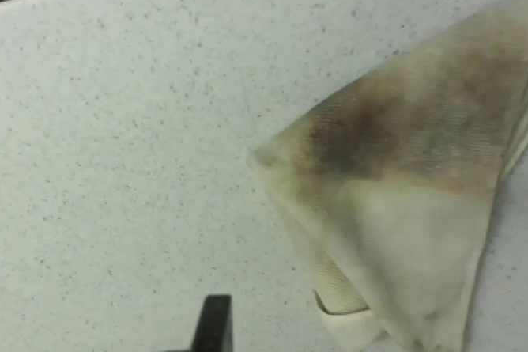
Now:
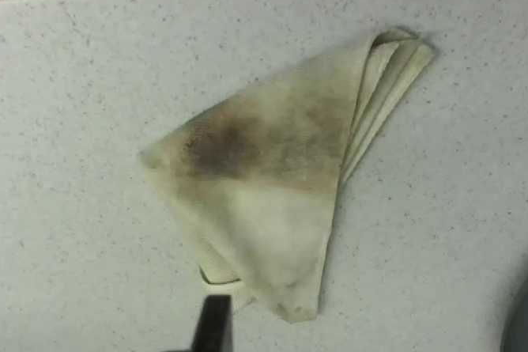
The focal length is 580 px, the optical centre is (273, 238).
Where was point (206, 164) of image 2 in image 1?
[333, 159]
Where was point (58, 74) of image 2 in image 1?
[160, 62]
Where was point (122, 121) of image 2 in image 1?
[232, 115]
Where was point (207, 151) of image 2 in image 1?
[335, 142]
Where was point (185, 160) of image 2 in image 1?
[309, 154]
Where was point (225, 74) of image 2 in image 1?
[358, 48]
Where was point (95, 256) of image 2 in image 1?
[192, 285]
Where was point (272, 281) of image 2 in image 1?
[408, 310]
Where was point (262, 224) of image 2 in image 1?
[398, 236]
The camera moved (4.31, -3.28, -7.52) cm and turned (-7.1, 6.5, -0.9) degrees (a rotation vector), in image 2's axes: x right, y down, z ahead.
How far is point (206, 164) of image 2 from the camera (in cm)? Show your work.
Match in image 1: (333, 159)
Lens distortion: small
Corrected for the turn = (333, 159) rotated by (7.1, -6.5, 0.9) degrees = (269, 85)
Disparity in y = 85 - 164 = -79 px
Pixels from centre = 85 - 238 = -153 px
Depth = (focal length * move down - pixels from centre * move ahead) / disparity = (580 * (-3.28) - (-153) * (-7.52)) / (-79) = (-1902.4 - 1150.56) / (-79) = -3052.96 / (-79) = 38.6 cm
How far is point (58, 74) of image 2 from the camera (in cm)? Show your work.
Match in image 1: (160, 62)
Lens distortion: small
Corrected for the turn = (160, 62) rotated by (7.1, -6.5, 0.9) degrees = (86, -29)
Disparity in y = -29 - 74 = -103 px
Pixels from centre = -29 - 238 = -267 px
Depth = (focal length * move down - pixels from centre * move ahead) / disparity = (580 * (-3.28) - (-267) * (-7.52)) / (-103) = (-1902.4 - 2007.84) / (-103) = -3910.24 / (-103) = 38.0 cm
